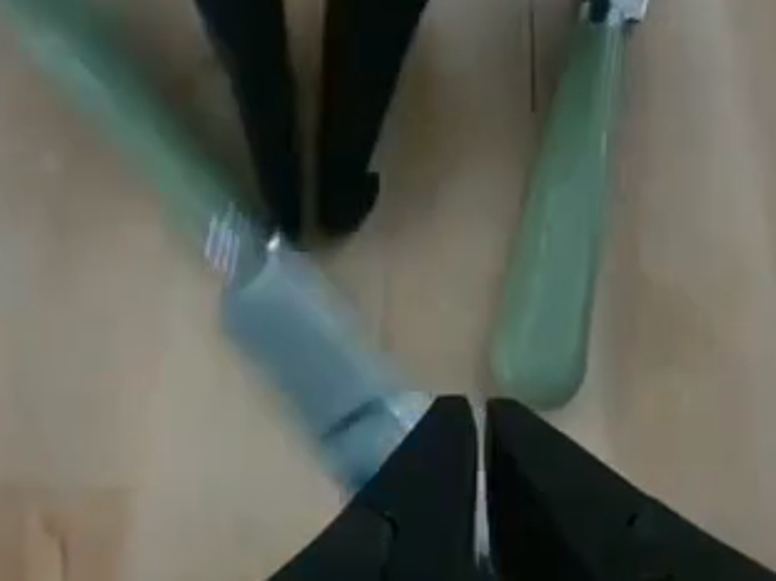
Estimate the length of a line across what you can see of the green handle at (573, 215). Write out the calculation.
Real size ≈ 1.8 cm
Opposite edges: (524, 209), (605, 220)
Size in the image = √((605 − 524)² + (220 − 209)²) = 82 px
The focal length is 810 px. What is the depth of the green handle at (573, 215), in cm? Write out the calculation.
Depth = focal length × real size / size in the image = 810 × 1.8 / 82 = 17.8 cm
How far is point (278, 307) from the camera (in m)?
0.154
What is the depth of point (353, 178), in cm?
15.8
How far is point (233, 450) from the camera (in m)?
0.149
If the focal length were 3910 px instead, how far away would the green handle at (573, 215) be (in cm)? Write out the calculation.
Depth = focal length × real size / size in the image = 3910 × 1.8 / 82 = 85.8 cm
